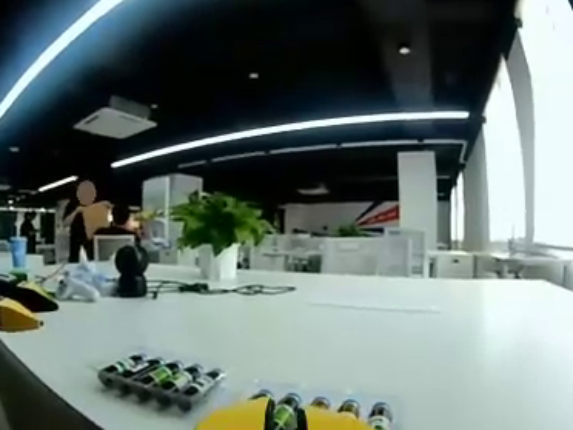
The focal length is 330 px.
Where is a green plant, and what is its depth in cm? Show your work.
Location: (216, 221)
Edges: (184, 229), (259, 210)
Apparent size = √((259 - 184)² + (229 - 210)²) = 77 px
Real size ≈ 28.0 cm
Depth = focal length · real size / apparent size = 330 · 28.0 / 77 = 120.0 cm
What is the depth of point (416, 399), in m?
0.269
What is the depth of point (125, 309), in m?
0.613
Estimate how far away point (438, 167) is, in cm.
554.3
